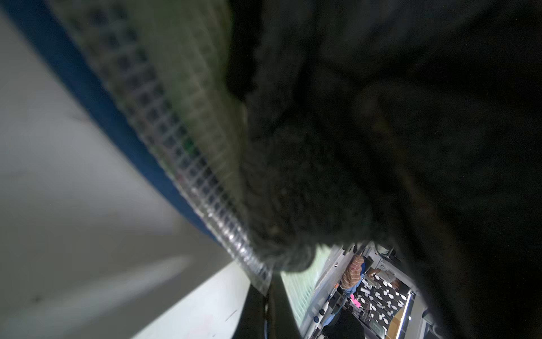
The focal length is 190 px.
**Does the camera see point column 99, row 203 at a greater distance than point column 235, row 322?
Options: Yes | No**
No

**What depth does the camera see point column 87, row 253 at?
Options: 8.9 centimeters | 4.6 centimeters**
4.6 centimeters

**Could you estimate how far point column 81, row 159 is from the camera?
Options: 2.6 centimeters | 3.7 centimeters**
3.7 centimeters

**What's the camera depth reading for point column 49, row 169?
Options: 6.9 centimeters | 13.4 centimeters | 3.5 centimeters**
3.5 centimeters

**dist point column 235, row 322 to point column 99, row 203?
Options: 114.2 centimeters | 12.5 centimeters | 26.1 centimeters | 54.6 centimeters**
12.5 centimeters

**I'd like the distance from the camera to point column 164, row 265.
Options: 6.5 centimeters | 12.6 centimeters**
6.5 centimeters

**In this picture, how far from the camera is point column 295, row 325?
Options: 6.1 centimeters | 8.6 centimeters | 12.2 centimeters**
6.1 centimeters

